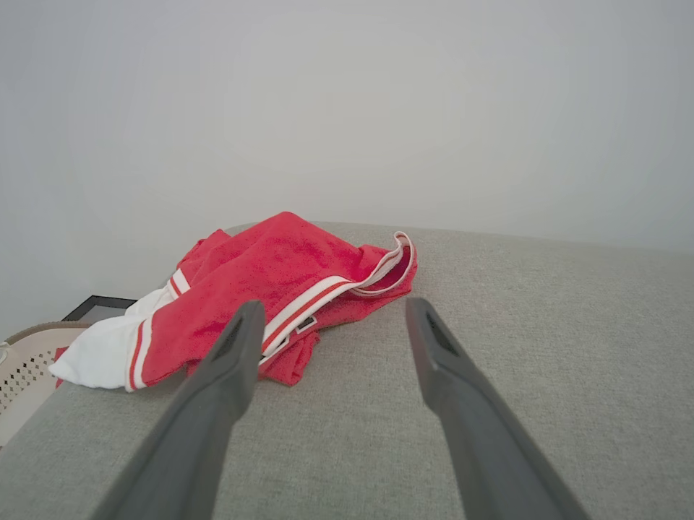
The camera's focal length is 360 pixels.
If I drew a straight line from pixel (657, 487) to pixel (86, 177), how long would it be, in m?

0.904 metres

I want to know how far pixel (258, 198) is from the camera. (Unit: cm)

67.0 centimetres

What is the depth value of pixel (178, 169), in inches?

26.0 inches

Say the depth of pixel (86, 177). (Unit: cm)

69.3 centimetres

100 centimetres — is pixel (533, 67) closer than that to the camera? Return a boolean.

true

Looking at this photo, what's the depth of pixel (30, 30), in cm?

55.8 centimetres

